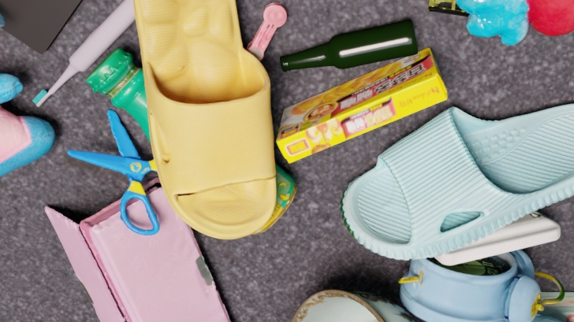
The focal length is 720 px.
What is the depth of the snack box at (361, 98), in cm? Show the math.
Edges: (275, 140), (440, 74)
True size across the line of sight ≈ 15.9 cm
Apparent size = √((440 - 275)² + (140 - 74)²) = 178 px
Distance = focal length · true size / apparent size = 720 · 15.9 / 178 = 64.3 cm
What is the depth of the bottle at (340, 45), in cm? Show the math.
Edges: (279, 64), (415, 34)
True size across the line of sight ≈ 12.4 cm
Apparent size = √((415 - 279)² + (64 - 34)²) = 139 px
Distance = focal length · true size / apparent size = 720 · 12.4 / 139 = 64.2 cm
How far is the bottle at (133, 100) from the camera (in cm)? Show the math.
Edges: (103, 60), (285, 212)
True size across the line of sight ≈ 21.7 cm
Apparent size = √((285 - 103)² + (212 - 60)²) = 237 px
Distance = focal length · true size / apparent size = 720 · 21.7 / 237 = 65.9 cm
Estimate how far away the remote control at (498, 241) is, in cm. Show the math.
Edges: (435, 258), (560, 226)
True size across the line of sight ≈ 12.5 cm
Apparent size = √((560 - 435)² + (258 - 226)²) = 129 px
Distance = focal length · true size / apparent size = 720 · 12.5 / 129 = 69.8 cm
